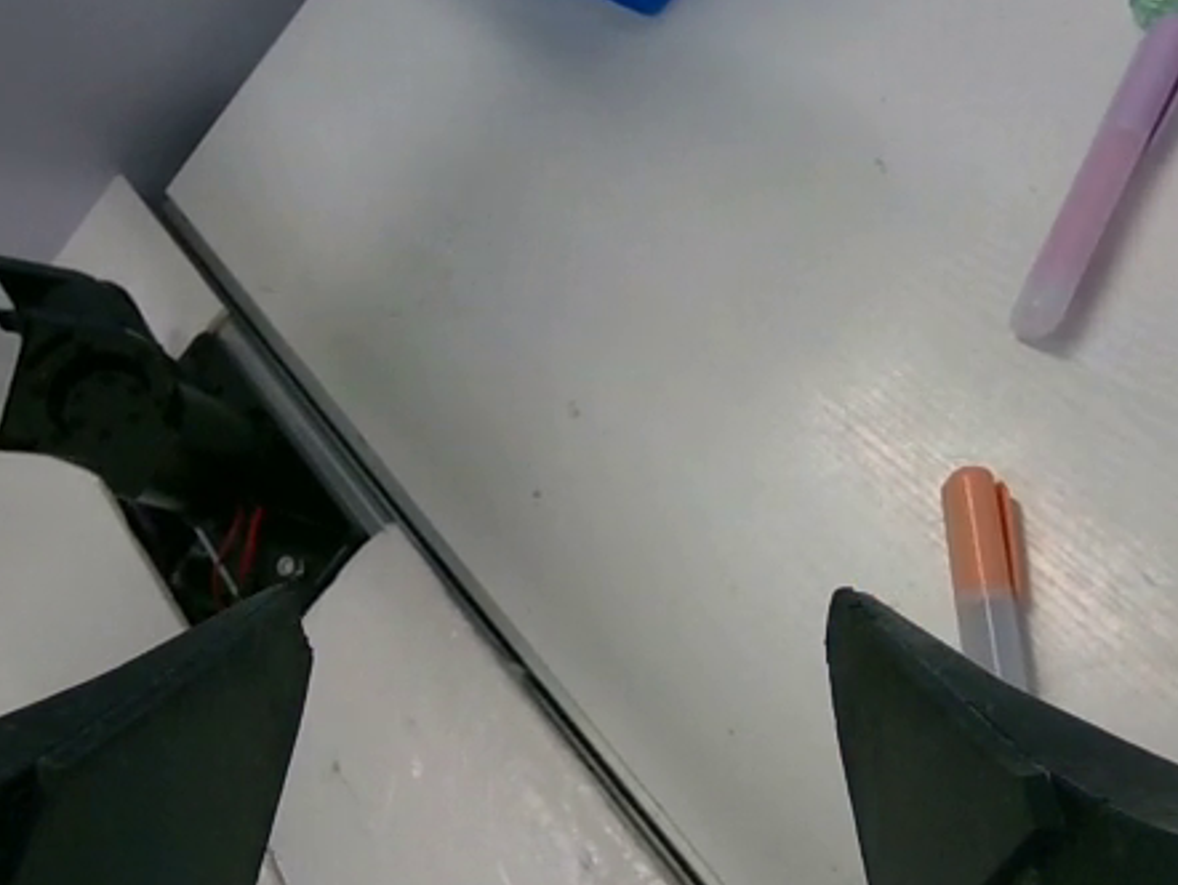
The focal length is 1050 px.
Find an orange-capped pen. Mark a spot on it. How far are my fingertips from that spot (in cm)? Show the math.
Where the fingertips would meet: pixel (562, 615), depth ≈ 14.9 cm
Orange-capped pen: pixel (987, 547), depth ≈ 32.9 cm
Forward = object depth - fingertip depth = 32.9 - 14.9 = 18.0 cm
Right of the fingertips ≈ 12.6 cm
Down from the fingertips ≈ 0.2 cm
Distance = √(forward² + right² + down²) = √(18.0² + 12.6² + 0.2²) = 22.0 cm
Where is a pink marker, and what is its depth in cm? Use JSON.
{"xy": [1163, 62], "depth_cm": 34.7}
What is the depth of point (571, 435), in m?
0.452
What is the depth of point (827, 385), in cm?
39.5
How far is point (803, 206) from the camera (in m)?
0.425
